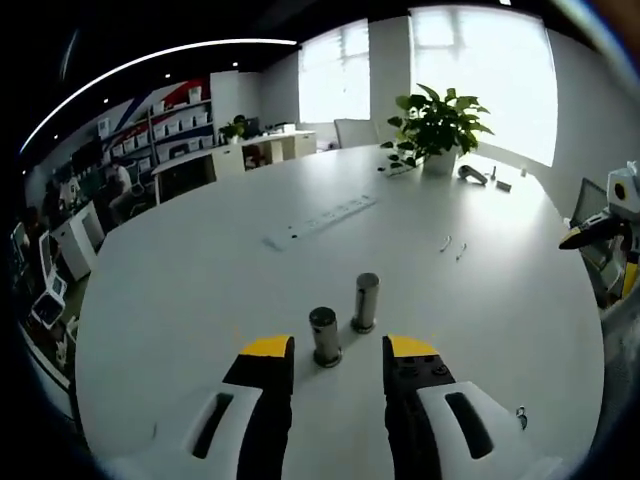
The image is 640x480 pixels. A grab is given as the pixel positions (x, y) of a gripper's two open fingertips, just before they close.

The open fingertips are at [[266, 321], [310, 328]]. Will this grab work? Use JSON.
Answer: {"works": false, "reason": "finger_hits_object"}

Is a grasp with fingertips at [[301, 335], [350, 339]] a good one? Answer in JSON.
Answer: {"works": true}

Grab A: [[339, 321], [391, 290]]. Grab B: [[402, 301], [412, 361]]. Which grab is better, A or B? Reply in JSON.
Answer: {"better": "A", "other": "misses"}

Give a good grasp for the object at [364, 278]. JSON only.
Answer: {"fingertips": [[345, 326], [380, 283]]}

